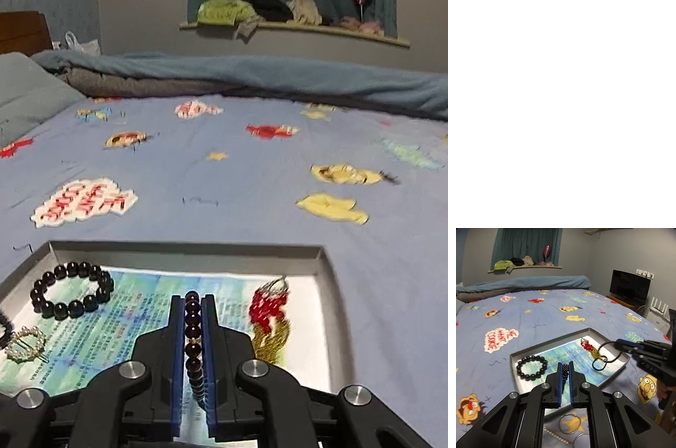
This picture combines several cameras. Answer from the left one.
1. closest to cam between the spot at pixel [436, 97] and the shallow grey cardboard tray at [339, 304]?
The shallow grey cardboard tray at [339, 304]
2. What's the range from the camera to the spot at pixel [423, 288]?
0.282 m
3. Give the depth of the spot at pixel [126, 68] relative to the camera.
1.143 m
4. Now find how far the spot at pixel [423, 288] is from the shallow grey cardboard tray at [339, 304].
0.127 m
